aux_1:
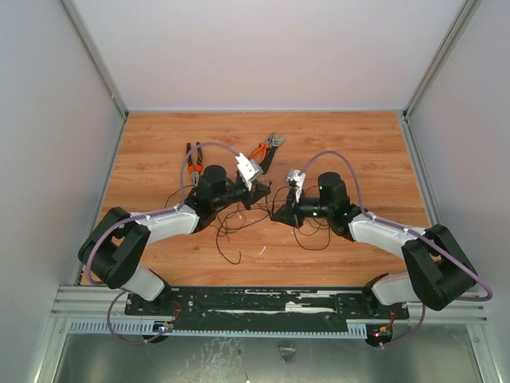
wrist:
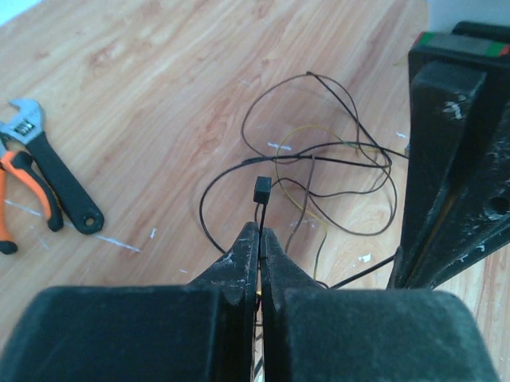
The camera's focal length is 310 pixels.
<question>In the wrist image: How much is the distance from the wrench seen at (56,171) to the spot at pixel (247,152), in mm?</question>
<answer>188 millimetres</answer>
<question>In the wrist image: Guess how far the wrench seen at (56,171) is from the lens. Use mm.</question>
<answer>299 millimetres</answer>
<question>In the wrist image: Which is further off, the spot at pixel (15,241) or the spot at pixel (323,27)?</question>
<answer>The spot at pixel (323,27)</answer>
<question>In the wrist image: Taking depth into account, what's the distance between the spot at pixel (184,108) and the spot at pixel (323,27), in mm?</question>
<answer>241 millimetres</answer>
